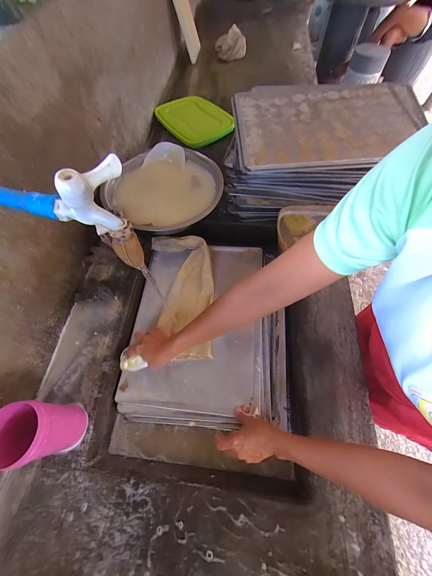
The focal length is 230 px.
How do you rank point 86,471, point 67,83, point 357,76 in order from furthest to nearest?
point 357,76, point 67,83, point 86,471

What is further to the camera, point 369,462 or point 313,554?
point 313,554

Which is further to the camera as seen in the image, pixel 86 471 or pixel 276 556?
pixel 86 471

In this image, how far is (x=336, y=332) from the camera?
523 millimetres

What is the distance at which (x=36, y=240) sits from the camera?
454mm

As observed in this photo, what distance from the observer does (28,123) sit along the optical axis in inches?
16.25

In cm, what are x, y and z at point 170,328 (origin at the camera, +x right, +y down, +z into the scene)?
(-11.8, 10.5, 58.8)

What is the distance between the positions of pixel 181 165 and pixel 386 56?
2.396 metres

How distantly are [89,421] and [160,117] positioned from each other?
1.020m

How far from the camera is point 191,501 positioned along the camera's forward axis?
0.398 metres

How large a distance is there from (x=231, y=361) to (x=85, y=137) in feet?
2.131

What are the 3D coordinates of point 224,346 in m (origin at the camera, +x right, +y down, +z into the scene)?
(0.020, 0.147, 0.564)

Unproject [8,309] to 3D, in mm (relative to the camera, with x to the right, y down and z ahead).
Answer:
(-378, 39, 413)

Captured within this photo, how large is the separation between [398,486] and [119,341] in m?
0.542

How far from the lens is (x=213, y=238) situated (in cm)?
72.7

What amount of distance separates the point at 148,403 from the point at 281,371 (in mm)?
329

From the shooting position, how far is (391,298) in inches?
9.35

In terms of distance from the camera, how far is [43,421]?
0.356 m

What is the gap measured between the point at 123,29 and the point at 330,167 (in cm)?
68.3

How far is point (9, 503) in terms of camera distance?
0.408m

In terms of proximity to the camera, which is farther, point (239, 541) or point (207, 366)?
point (207, 366)

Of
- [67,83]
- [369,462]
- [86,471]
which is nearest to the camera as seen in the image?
[369,462]

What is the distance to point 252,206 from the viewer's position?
0.631 metres
